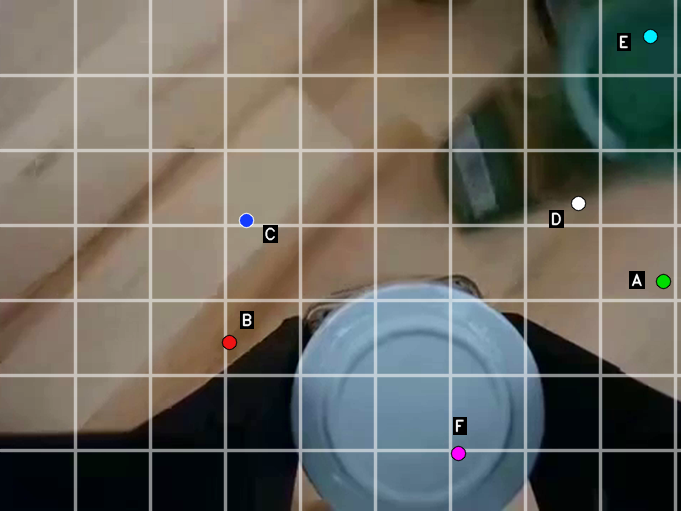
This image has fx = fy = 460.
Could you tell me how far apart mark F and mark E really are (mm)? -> approximately 105 mm
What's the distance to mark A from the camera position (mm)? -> approximately 210 mm
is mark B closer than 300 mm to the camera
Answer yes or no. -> yes
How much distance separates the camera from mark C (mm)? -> approximately 205 mm
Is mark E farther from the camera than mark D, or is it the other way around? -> mark D
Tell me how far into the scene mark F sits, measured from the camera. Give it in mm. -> approximately 79 mm
